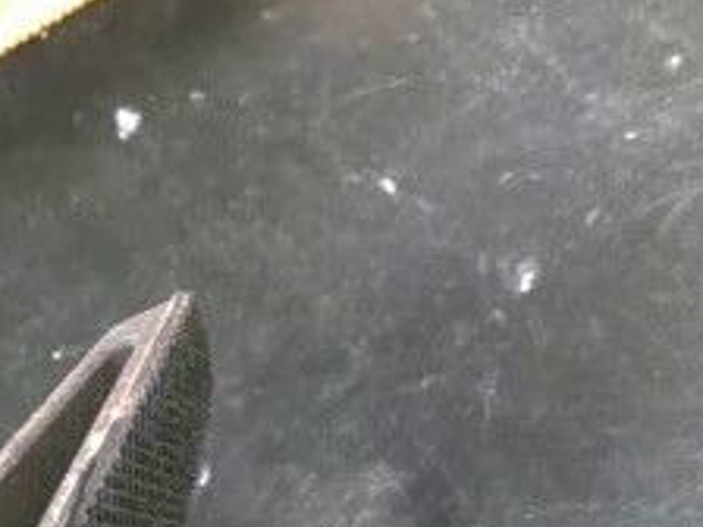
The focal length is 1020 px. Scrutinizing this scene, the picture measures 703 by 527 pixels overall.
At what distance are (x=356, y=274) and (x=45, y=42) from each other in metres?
0.08

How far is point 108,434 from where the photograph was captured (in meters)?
0.10

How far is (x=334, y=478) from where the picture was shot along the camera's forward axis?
197mm

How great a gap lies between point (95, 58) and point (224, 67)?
27 mm

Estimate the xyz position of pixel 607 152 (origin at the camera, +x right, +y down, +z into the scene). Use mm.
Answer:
(59, -25, 229)

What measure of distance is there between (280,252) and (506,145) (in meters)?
0.06

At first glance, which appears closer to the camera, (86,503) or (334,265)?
(86,503)

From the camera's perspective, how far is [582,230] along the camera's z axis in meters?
0.22

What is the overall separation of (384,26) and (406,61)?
1.0 cm

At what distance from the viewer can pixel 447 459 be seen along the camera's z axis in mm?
199

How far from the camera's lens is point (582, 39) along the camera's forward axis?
24.1cm

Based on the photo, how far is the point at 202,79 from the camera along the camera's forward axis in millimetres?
231

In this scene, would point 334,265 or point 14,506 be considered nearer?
point 14,506

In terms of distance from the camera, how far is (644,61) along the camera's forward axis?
240 mm

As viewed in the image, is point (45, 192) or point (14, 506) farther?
point (45, 192)

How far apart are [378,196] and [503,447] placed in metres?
0.06

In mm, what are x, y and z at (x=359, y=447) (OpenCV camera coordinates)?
(2, 36, 199)

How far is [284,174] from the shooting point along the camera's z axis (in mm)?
223

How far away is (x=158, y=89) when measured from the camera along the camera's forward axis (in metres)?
0.23

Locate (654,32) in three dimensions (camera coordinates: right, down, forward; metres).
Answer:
(0.074, -0.056, 0.243)
